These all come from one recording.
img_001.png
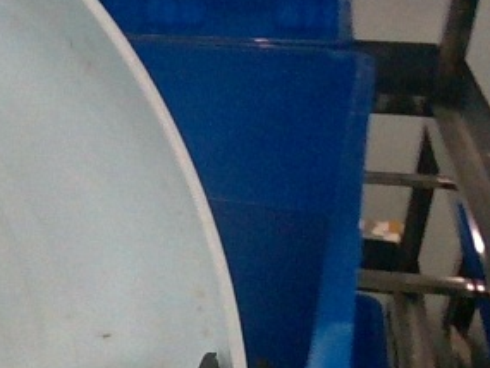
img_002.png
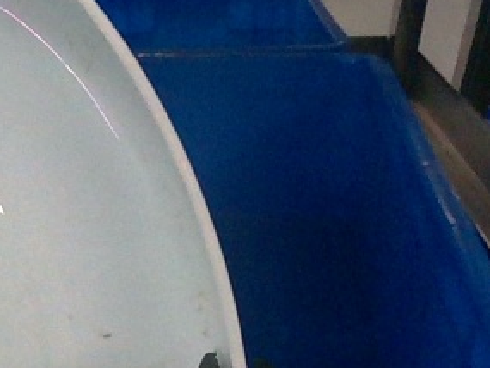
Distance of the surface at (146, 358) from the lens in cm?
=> 10.1 centimeters
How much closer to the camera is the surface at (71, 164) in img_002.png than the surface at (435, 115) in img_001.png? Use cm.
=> 83.6 centimeters
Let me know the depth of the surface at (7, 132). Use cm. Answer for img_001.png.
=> 11.1 centimeters
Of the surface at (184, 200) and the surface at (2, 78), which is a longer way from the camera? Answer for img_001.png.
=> the surface at (2, 78)
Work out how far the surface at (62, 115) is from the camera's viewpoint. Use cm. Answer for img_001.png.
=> 10.5 centimeters
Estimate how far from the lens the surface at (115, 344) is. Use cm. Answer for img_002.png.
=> 10.5 centimeters
